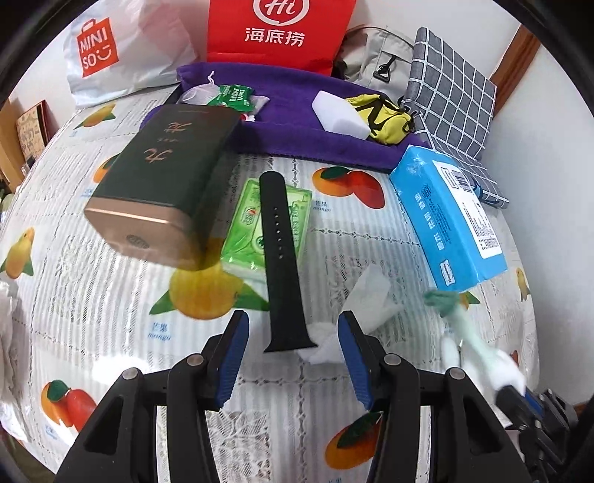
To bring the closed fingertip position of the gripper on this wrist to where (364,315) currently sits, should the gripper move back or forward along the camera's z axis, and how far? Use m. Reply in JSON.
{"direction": "forward", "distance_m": 0.028}

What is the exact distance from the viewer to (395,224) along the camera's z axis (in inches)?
8.68

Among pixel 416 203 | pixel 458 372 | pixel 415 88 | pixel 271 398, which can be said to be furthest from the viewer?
pixel 415 88

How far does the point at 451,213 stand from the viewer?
16.9 centimetres

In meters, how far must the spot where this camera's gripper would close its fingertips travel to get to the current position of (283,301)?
0.014

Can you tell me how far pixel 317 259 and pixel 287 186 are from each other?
0.206ft

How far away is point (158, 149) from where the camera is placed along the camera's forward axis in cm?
11.8

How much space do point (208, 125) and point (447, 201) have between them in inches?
8.34

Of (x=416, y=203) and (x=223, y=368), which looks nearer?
(x=223, y=368)

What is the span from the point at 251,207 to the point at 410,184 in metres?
0.169

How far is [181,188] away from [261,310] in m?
0.095

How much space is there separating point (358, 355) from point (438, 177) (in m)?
0.195

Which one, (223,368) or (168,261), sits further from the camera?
(168,261)

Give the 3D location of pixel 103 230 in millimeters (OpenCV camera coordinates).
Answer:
(-126, -18, 112)

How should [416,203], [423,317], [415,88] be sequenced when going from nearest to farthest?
[423,317], [416,203], [415,88]

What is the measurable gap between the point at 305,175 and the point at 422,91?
0.285m

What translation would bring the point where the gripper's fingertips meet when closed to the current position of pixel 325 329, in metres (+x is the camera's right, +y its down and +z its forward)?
(0.021, 0.011, 0.010)

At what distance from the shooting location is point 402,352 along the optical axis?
161mm

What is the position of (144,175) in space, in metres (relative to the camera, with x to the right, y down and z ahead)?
(-0.089, -0.049, 0.108)

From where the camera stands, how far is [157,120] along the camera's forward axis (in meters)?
0.132

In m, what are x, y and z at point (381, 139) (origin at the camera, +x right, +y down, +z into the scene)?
(0.121, -0.162, 0.266)

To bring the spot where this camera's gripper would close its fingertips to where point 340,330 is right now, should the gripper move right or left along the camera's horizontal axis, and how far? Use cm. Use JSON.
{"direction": "right", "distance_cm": 2.4}

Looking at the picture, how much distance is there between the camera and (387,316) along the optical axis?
0.161m

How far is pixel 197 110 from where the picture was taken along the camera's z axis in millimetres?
143

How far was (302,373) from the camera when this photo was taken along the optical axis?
0.141 m

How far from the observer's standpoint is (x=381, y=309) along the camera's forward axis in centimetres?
16.2

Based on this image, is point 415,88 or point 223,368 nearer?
point 223,368
